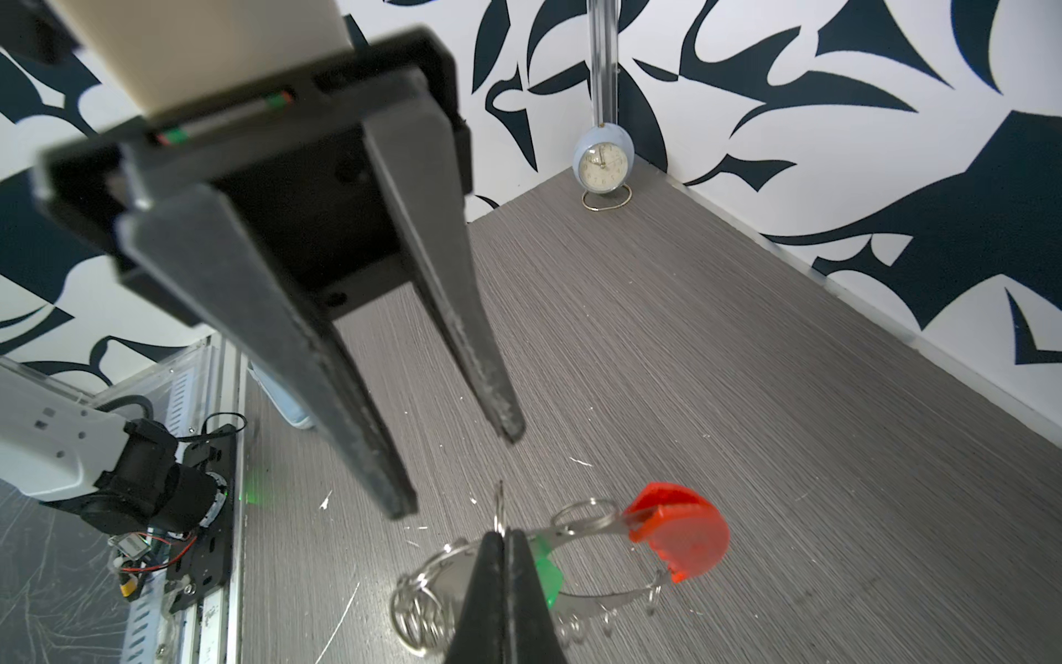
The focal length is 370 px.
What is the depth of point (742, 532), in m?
0.31
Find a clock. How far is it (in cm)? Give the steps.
Pixel: (603, 162)
Edges: (572, 167), (633, 167)
Span in pixels = 633 - 572 = 61 px
Physical span ≈ 8.6 cm
Depth = focal length × physical span / span in pixels = 370 × 8.6 / 61 = 52.2 cm
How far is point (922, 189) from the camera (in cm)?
33.7
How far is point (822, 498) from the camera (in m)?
0.31
